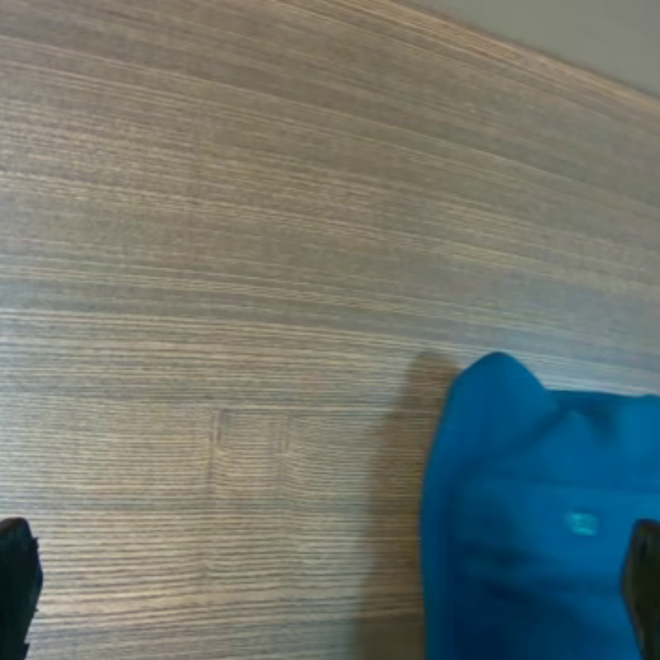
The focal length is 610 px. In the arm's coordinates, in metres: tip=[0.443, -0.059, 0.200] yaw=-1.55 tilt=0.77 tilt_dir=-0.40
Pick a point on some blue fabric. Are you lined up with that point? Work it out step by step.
Blue fabric: at (560, 465)
Going straight down, the gripper lands at: (167, 502)
Offset right in the picture ≈ 0.195 m
Offset up in the picture ≈ 0.020 m
Picture right, in the arm's axes = (cos(yaw), sin(yaw)) = (cos(-1.55), sin(-1.55)) = (0.021, -1.000)
Picture up, in the arm's axes = (-sin(yaw), cos(yaw)) = (1.000, 0.021)
Move = offset right × picture right + offset up × picture up = 0.195 × (0.021, -1.000) + 0.020 × (1.000, 0.021) = (0.024, -0.195) m
Target = tip + move = (0.443, -0.059) + (0.024, -0.195) = (0.467, -0.254) m
Length of the move = √(0.024² + (-0.195)²) = 0.196 m
Lined up (within 0.02 m)? 0.196 ≥ 0.02, so no
